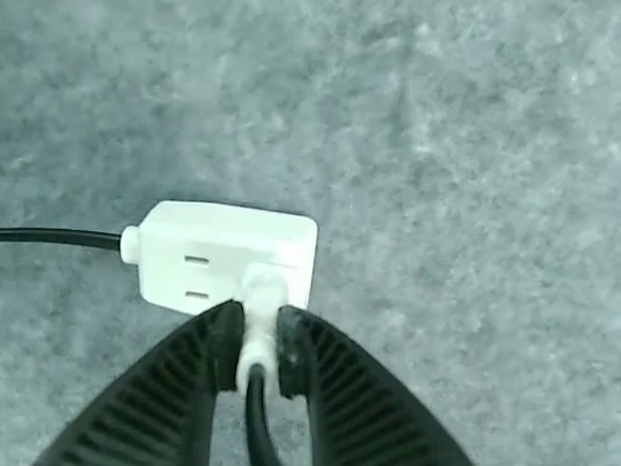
Input: Looking at this photo, what's the depth of the spot at x=468, y=324? Roughly is fine.
Output: 14 cm
Input: Compute the norm of the vector from the spot at x=587, y=53 to the spot at x=200, y=120. Roughly is fine.
Output: 8 cm
Input: Is the spot at x=494, y=414 farther from the camera than the spot at x=587, y=53? Yes or no?
Output: yes
Input: How far is the spot at x=137, y=47 from me, looking through this camera? Roughly is fine.
Output: 11 cm
Input: Need depth of the spot at x=414, y=434 from the camera. Roughly is fine.
Output: 9 cm
Input: What's the spatial distance between the spot at x=468, y=324 and the spot at x=494, y=414? Roughly is fine.
Output: 3 cm
Input: What depth does the camera see the spot at x=488, y=443 at? Roughly is fine.
Output: 15 cm
Input: Depth estimate for the spot at x=200, y=120, please. Roughly is fine.
Output: 12 cm
